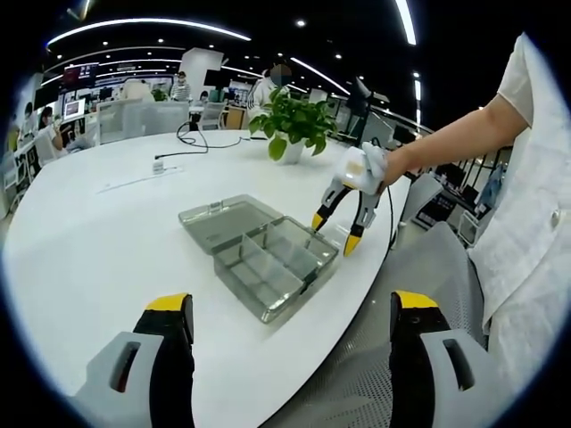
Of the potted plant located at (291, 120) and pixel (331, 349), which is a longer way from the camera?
The potted plant located at (291, 120)
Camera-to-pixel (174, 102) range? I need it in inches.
About 34.4 inches
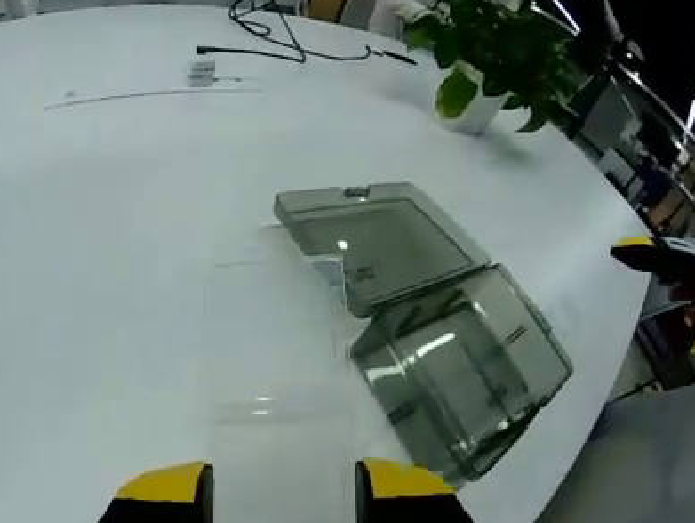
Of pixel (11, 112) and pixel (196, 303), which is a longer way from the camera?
Pixel (11, 112)
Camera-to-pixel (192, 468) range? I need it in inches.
About 3.5 inches
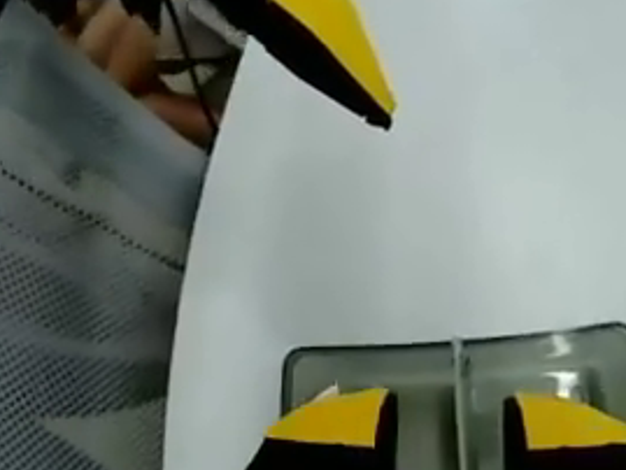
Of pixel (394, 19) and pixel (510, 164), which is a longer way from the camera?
Pixel (394, 19)
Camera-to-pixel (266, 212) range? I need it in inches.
About 10.1 inches
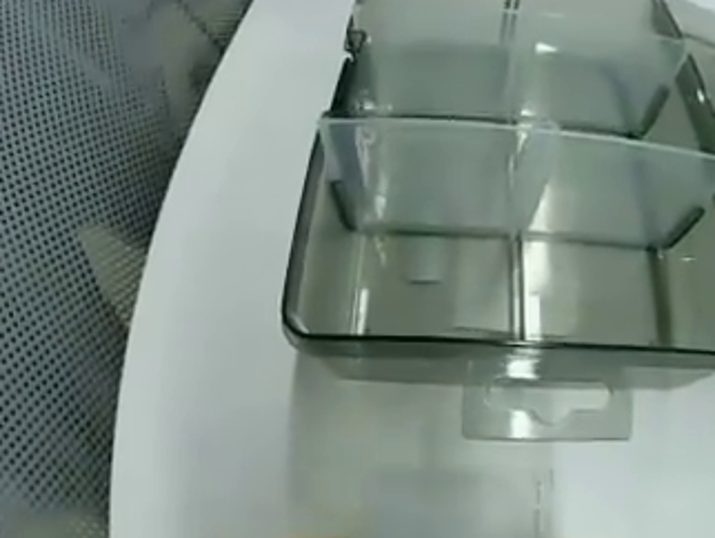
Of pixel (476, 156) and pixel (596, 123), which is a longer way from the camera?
Pixel (596, 123)
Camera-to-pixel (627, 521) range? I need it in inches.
About 4.2 inches
